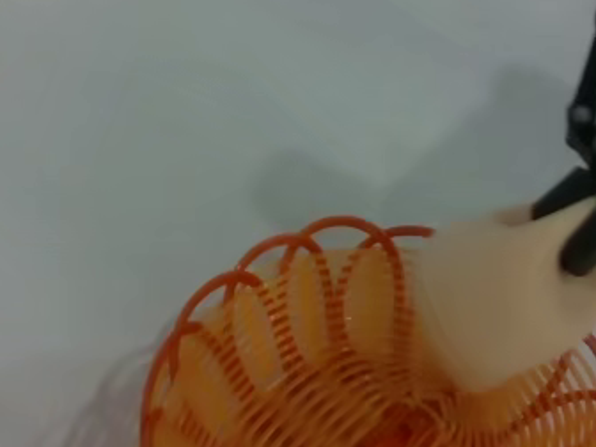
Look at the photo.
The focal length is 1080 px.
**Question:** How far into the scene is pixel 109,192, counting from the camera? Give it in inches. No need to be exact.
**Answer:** 16

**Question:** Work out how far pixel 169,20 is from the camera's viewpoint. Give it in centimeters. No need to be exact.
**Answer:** 50

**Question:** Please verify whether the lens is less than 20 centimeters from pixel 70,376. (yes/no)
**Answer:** No.

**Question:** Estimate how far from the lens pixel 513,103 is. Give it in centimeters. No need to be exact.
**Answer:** 56

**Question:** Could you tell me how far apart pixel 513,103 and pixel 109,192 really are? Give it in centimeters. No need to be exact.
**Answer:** 24

